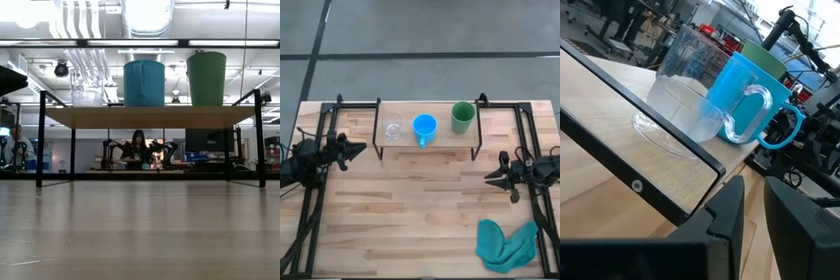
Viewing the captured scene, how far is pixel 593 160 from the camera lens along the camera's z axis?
36.5cm

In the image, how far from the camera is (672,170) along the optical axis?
0.17m

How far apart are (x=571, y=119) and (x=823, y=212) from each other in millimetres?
148

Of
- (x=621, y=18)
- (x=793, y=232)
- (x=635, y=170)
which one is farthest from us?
(x=621, y=18)

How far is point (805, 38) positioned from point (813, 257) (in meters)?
1.31

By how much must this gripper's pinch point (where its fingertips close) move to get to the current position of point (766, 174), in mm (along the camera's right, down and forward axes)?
(181, 86, 647)

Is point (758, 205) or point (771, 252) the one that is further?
point (758, 205)

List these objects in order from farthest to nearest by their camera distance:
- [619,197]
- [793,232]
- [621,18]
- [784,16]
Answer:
[621,18] > [784,16] > [619,197] > [793,232]

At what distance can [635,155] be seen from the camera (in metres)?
0.16

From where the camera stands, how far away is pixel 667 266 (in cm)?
3.6

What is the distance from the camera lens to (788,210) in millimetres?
71

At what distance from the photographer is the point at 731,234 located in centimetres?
6.0

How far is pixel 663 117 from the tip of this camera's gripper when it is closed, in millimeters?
67

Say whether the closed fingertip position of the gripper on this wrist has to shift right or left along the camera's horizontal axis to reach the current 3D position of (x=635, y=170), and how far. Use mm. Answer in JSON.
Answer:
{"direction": "left", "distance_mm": 60}

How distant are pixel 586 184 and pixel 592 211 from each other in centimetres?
4.3

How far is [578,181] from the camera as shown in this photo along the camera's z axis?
318mm

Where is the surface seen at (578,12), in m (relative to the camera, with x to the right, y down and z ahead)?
(-2.029, -2.160, 4.557)

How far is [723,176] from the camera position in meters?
0.14

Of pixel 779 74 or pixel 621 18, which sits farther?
pixel 621 18

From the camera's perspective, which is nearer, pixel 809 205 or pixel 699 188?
pixel 809 205

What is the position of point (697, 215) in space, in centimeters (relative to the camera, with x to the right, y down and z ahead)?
(-0.1, 2.1, 7.1)

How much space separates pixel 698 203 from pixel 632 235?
17.3 cm

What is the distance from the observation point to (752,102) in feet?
0.92

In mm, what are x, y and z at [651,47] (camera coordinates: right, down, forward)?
(-875, -1698, 4796)

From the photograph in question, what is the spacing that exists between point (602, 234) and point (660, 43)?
191.48 inches

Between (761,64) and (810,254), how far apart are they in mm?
357

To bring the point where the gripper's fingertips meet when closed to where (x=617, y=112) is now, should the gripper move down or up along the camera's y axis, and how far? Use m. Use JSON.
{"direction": "up", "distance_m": 0.040}
